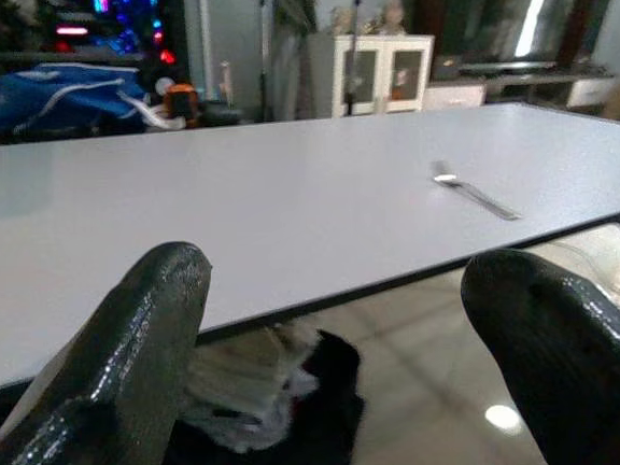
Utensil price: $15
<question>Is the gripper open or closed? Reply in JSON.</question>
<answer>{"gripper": "open"}</answer>
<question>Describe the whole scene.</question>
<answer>Two dark, shiny gripper fingers are spread apart in front of a pale table with a dark edge, on which a single metal utensil lies. Behind the table are a blue item with white trim, a white cabinet with glass doors and some colourful lights. Below the table edge, a glossy light floor and some crumpled pale material in something black can be seen.</answer>
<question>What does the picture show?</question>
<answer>A gripper's two dark fingers are held open near a pale table with a metal utensil lying on it.</answer>
<question>At what distance from the camera does the spot at [476, 195] appear? In inches, please. Return JSON.</question>
<answer>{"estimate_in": 22.9}</answer>
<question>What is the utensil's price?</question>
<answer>The utensil's price is $15.</answer>
